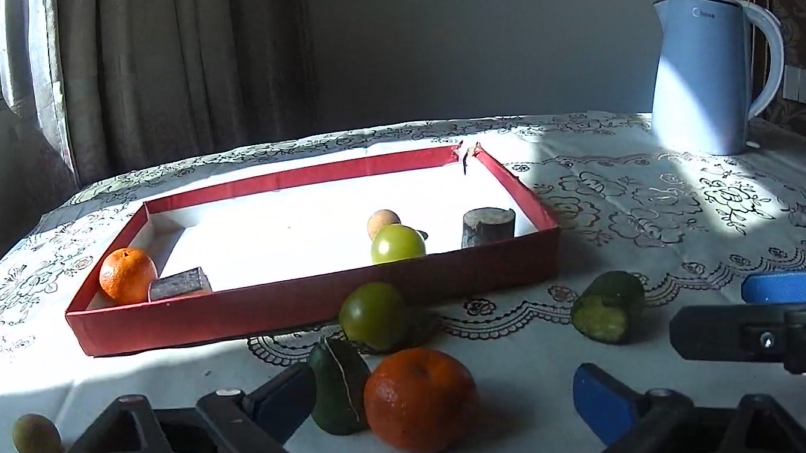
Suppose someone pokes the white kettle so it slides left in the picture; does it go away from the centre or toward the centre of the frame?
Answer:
Toward the centre.
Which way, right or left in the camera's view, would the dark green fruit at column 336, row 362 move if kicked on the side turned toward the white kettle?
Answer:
Left.
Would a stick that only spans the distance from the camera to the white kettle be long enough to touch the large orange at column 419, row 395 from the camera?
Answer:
Yes.
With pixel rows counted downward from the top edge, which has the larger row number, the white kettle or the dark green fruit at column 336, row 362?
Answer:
The dark green fruit.
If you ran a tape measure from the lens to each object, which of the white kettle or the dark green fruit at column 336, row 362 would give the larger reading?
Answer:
The white kettle.
